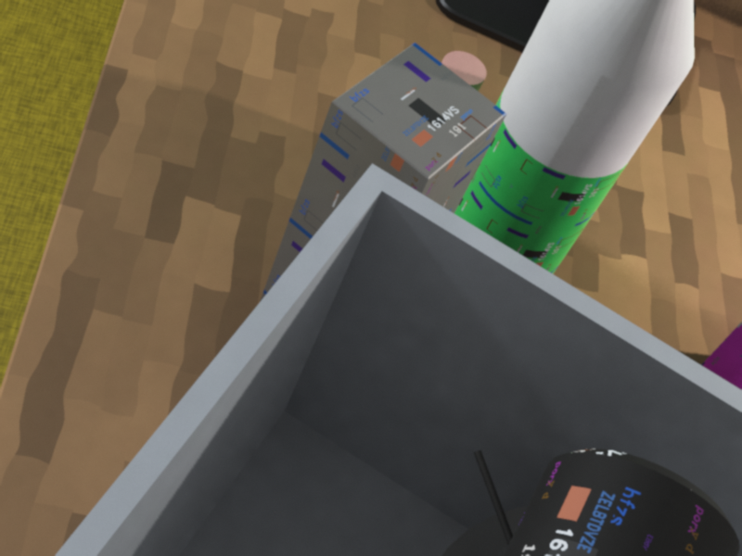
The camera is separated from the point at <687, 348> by 34.6 inches.
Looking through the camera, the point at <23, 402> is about 28.0 inches away.
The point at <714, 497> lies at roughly 24.2 inches from the camera.
